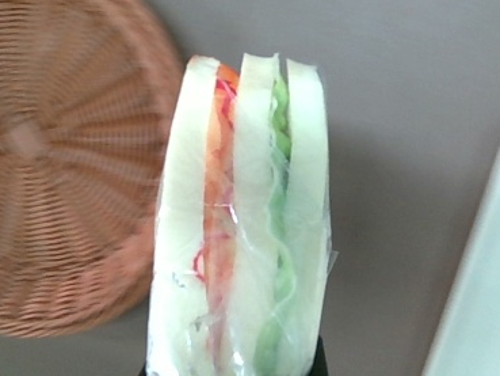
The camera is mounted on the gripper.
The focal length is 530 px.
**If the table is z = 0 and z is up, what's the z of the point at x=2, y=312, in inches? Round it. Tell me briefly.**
Measured up from the table, the point at x=2, y=312 is at 2 inches.

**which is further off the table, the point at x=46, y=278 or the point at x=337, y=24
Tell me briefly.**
Of the point at x=46, y=278 and the point at x=337, y=24, the point at x=46, y=278 is higher.

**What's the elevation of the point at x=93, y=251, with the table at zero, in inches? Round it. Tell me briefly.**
Measured up from the table, the point at x=93, y=251 is at 1 inch.

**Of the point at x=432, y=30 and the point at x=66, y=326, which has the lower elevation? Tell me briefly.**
The one that's lower is the point at x=432, y=30.

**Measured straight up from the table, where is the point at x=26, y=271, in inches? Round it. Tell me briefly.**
Measured up from the table, the point at x=26, y=271 is at 1 inch.

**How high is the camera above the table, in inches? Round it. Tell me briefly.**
The lens's height over the table is 15 inches.

